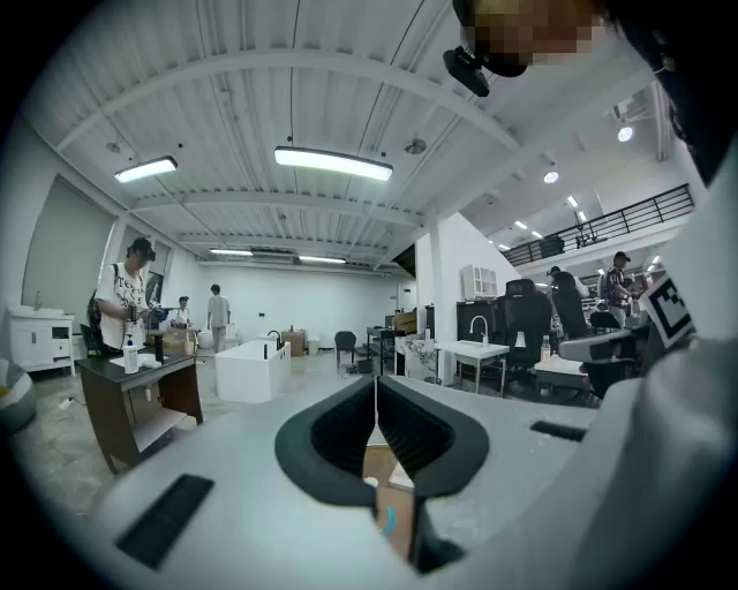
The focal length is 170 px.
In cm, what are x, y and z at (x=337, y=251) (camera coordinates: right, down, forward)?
(-82.5, -98.6, 403.9)

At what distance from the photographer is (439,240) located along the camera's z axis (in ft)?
7.730

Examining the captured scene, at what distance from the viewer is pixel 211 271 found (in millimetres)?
4010

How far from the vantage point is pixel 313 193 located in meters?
2.290

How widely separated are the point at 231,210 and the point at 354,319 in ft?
13.223

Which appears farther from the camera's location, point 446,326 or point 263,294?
point 263,294

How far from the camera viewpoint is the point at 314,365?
11.126ft

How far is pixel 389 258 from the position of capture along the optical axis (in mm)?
4385

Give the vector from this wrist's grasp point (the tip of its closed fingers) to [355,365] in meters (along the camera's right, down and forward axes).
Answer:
(-0.322, 1.369, 3.115)

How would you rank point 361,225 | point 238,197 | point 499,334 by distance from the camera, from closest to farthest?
point 499,334 < point 238,197 < point 361,225

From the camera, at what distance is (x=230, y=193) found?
6.350 feet

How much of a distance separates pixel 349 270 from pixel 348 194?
9.045 feet

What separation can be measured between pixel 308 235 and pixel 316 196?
56.03 inches

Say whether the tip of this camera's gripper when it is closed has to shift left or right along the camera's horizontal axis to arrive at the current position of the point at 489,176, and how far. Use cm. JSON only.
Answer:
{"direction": "right", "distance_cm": 128.5}

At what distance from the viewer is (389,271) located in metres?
5.150

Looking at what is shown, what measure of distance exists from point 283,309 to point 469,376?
464.9 cm

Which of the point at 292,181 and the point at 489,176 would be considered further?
the point at 292,181

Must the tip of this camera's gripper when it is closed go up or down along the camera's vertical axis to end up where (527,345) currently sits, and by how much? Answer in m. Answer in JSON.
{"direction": "down", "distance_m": 0.430}

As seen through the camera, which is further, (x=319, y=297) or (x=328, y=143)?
(x=319, y=297)

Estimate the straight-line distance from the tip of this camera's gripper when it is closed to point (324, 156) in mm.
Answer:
1806

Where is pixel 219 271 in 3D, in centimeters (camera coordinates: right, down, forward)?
(-443.9, -63.2, 410.6)

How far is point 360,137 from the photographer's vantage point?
1.412 meters

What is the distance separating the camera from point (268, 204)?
215.5 cm

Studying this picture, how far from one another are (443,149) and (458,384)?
9.011 ft

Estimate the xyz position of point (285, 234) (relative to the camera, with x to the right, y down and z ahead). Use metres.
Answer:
(-1.914, -1.298, 3.513)

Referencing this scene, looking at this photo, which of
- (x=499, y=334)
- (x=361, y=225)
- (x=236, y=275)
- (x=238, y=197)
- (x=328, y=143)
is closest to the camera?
(x=328, y=143)

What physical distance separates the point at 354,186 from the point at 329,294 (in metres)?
3.365
